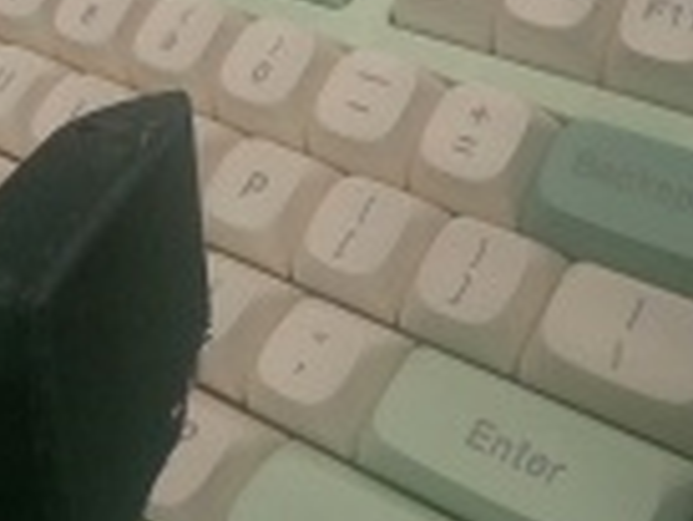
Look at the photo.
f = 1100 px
point (x=331, y=381)–the keyboard seen at (x=670, y=194) distance = 4.9 cm
point (x=558, y=123)–point (x=83, y=22) distance = 8.5 cm
point (x=462, y=32)–point (x=376, y=27) distance = 1.6 cm
point (x=361, y=295)–point (x=483, y=118) distance = 2.9 cm
the keyboard seen at (x=670, y=194) depth (from camera) = 13.5 cm
sensor-to-point (x=376, y=27) distance = 17.4 cm
point (x=558, y=123) depth value = 14.8 cm
greater camera distance (point (x=483, y=118), point (x=83, y=22)) = point (x=83, y=22)
